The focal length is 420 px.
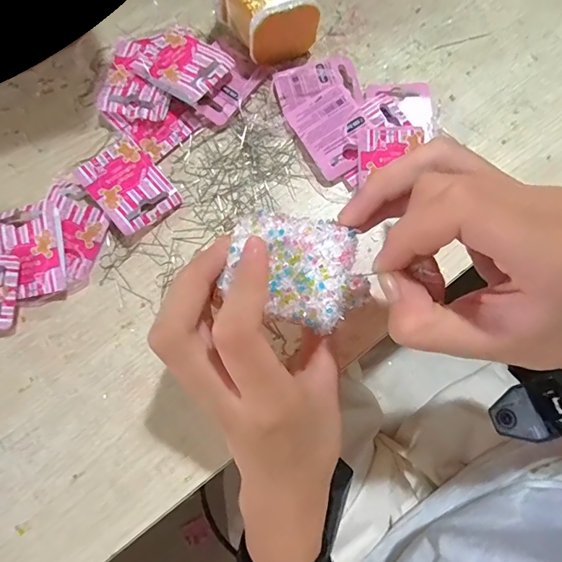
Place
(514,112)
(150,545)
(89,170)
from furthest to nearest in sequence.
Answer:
(150,545) > (514,112) > (89,170)

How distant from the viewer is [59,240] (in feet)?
0.862

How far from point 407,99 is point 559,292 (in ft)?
0.677

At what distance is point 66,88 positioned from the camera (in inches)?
11.71

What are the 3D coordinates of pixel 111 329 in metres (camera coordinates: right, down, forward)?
(-0.106, 0.030, 0.261)

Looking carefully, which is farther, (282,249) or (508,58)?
(508,58)

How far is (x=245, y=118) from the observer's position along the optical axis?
0.971 feet

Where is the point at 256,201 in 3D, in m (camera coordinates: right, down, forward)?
(-0.016, -0.054, 0.284)

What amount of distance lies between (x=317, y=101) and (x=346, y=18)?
8.6 centimetres

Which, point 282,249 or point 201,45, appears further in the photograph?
point 201,45

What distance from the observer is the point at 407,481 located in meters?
0.373

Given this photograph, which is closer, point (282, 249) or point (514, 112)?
point (282, 249)

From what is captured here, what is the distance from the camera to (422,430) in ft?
1.202

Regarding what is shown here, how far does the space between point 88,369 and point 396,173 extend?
0.208 m

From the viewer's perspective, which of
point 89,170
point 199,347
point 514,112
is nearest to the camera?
point 199,347

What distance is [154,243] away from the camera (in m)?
0.275

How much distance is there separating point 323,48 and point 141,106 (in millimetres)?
142

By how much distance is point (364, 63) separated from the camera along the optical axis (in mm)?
311

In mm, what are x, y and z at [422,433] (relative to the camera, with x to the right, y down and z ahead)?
(124, 133, 366)

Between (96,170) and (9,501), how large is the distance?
0.672 feet

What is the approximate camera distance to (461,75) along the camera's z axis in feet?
1.020

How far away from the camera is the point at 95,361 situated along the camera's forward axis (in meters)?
0.255

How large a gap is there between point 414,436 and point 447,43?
12.60 inches
